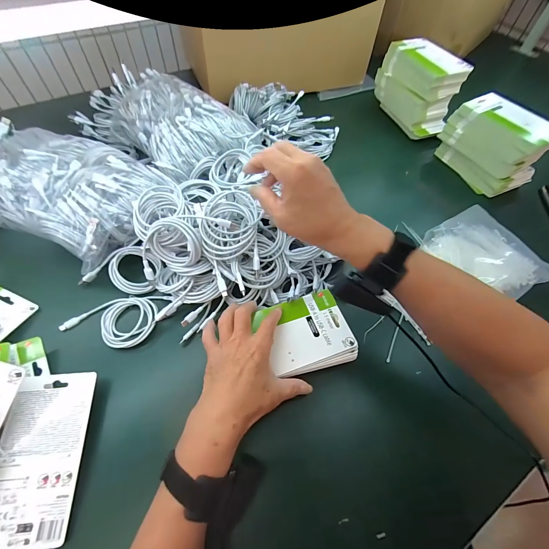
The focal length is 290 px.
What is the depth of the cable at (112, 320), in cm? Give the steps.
Opposite edges: (58, 328), (158, 314)
Actual size: about 16.0 cm
Size in the image = sqrt((158 - 58)^2 + (328 - 314)^2) = 101 px
Depth = focal length * actual size / size in the image = 290 * 16.0 / 101 = 45.9 cm
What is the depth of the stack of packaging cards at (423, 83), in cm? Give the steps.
Opposite edges: (450, 53), (408, 137)
Actual size: about 22.9 cm
Size in the image = sqrt((450 - 408)^2 + (137 - 53)^2) = 94 px
Depth = focal length * actual size / size in the image = 290 * 22.9 / 94 = 70.6 cm
